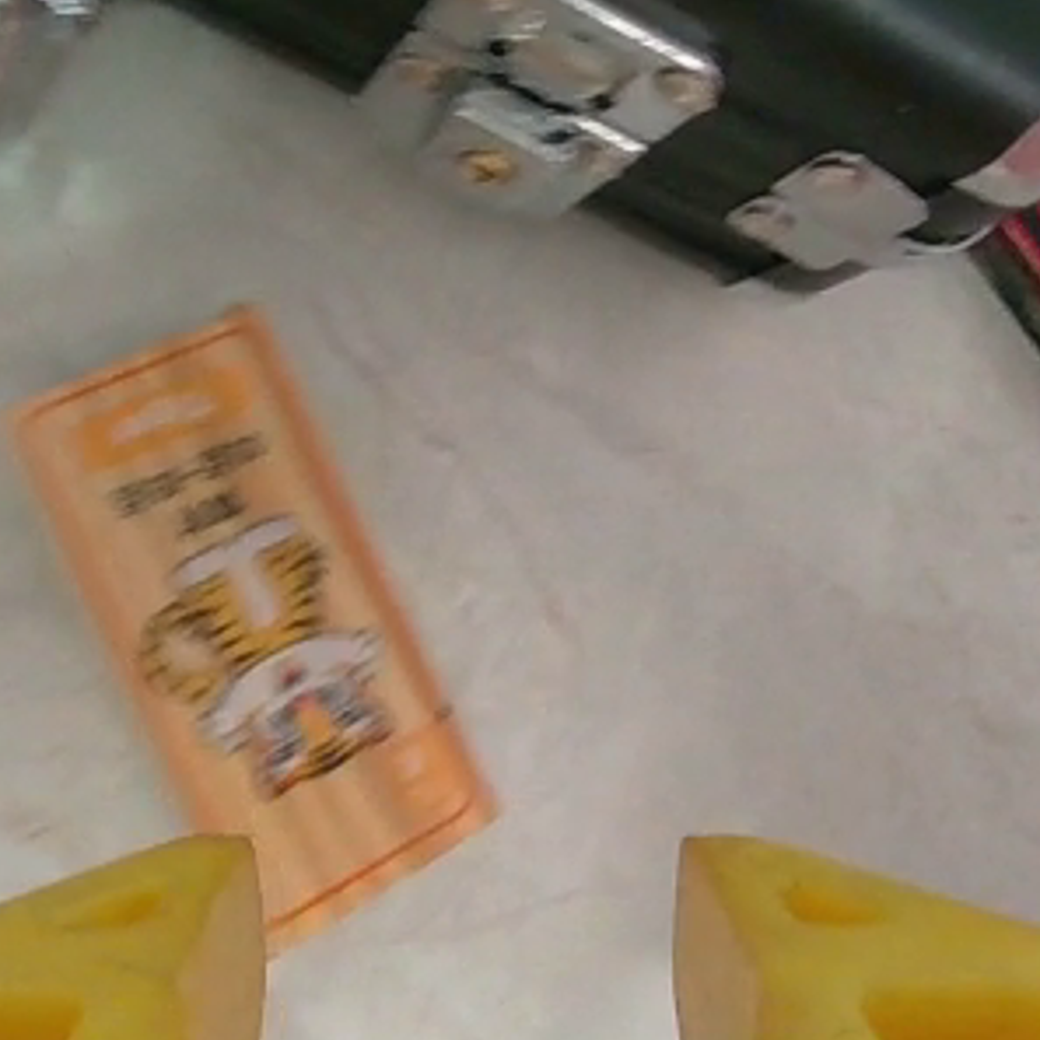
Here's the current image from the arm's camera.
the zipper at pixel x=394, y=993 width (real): zipper not found
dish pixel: no dish visible
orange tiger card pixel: x=246, y=618
